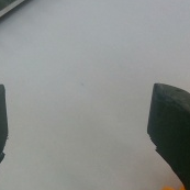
Q: camera distance: pixel (x=47, y=69) less than pixel (x=134, y=189)? Return a boolean.
A: False
Q: camera distance: pixel (x=114, y=63) less than pixel (x=24, y=142)? Return a boolean.
A: False
Q: camera distance: pixel (x=86, y=33) less than pixel (x=38, y=105)? Return a boolean.
A: False
Q: Distance from pixel (x=38, y=105) to pixel (x=47, y=69)? Use a full sentence.
A: In the real scene, pixel (x=47, y=69) and pixel (x=38, y=105) are separated by 4.2 cm, point to point.
Q: Tell me the distance from the viewpoint to pixel (x=168, y=78). Use a full sentence.
A: In this image, the depth of pixel (x=168, y=78) is roughly 23.3 cm.
Q: how far pixel (x=24, y=142) from pixel (x=86, y=33)
Use a full sentence.
A: The distance from pixel (x=24, y=142) to pixel (x=86, y=33) is 13.8 cm.
